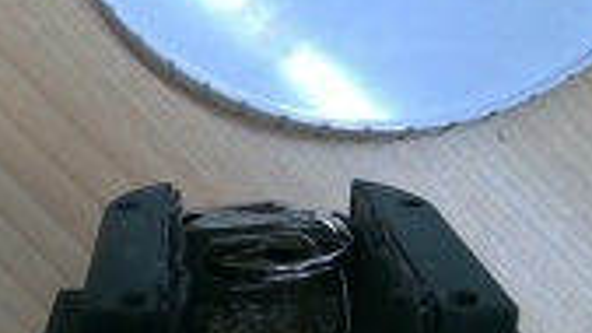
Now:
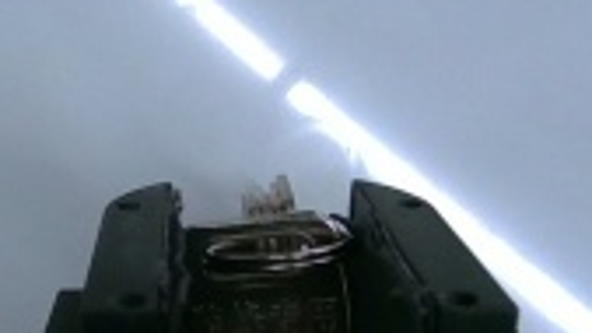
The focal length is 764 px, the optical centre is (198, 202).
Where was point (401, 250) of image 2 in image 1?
on the gripper
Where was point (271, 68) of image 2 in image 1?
out of view
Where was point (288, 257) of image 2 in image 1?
moved
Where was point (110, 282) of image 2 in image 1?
on the gripper
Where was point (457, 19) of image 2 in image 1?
out of view
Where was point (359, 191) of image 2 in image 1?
on the gripper
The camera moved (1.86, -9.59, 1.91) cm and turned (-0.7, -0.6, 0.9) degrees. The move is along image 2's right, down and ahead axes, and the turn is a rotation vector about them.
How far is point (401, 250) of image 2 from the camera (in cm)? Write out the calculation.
Match in image 1: it moves with the camera, so can't triangulate
Depth by eye ≈ 8.7 cm
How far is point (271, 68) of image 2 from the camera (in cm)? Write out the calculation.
Match in image 1: out of view, so can't triangulate
Depth by eye ≈ 17.1 cm
